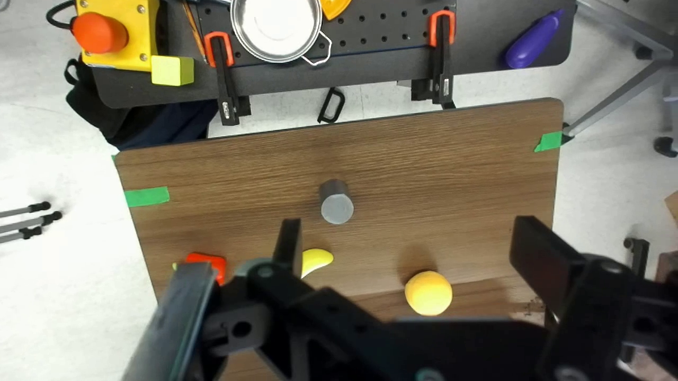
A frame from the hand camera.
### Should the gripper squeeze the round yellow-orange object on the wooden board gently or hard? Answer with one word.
Gently

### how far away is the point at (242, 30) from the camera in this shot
~470 millimetres.

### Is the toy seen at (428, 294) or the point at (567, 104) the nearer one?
The toy seen at (428, 294).

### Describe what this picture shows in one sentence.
A black gripper is over a wooden board with a few small objects on it, next to a dark work surface with a metal pan and clamps.

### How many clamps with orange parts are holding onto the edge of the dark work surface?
There are two clamps with orange parts.

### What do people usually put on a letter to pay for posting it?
A postage stamp

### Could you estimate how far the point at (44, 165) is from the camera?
~1212 millimetres.

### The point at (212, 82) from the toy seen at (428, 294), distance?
~432 millimetres.

